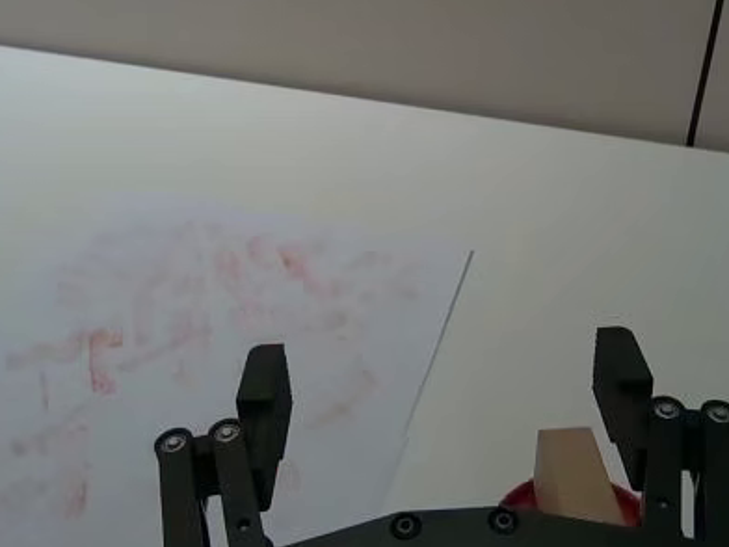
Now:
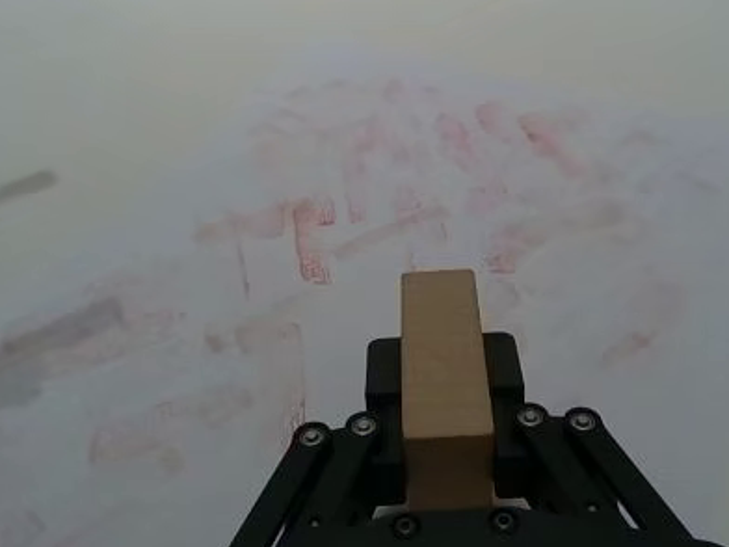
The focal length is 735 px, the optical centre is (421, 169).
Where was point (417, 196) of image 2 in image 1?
[191, 317]
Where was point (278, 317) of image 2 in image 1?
[71, 422]
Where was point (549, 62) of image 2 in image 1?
[310, 199]
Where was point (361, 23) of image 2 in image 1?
[163, 173]
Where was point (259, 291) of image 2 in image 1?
[57, 404]
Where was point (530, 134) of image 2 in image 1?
[286, 261]
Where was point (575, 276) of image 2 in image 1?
[302, 369]
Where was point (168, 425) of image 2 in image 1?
out of view
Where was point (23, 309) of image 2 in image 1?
out of view
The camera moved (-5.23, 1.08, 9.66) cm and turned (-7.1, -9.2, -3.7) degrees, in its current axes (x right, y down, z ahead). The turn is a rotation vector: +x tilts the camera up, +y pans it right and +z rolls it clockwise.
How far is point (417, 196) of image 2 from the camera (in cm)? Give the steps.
Same point in image 1: (191, 317)
Lens distortion: small
Corrected for the turn = (191, 317) rotated by (7.1, 9.2, 3.7) degrees = (312, 210)
Disparity in x = 312 − 417 = -105 px
Pixels from centre = 312 − 421 = -109 px
Depth = (focal length × move right − pixels from centre × move ahead) ÷ disparity = (735 × (-5.23) − (-109) × 9.66) ÷ (-105) = (-3844.05 − (-1052.94)) ÷ (-105) = -2791.11 ÷ (-105) = 26.6 cm
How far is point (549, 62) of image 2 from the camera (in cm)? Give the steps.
Same point in image 1: (310, 199)
Lens distortion: small
Corrected for the turn = (310, 199) rotated by (7.1, 9.2, 3.7) degrees = (430, 104)
Disparity in x = 430 − 549 = -119 px
Pixels from centre = 430 − 421 = 9 px
Depth = (focal length × move right − pixels from centre × move ahead) ÷ disparity = (735 × (-5.23) − 9 × 9.66) ÷ (-119) = (-3844.05 − 86.94) ÷ (-119) = -3930.99 ÷ (-119) = 33.0 cm
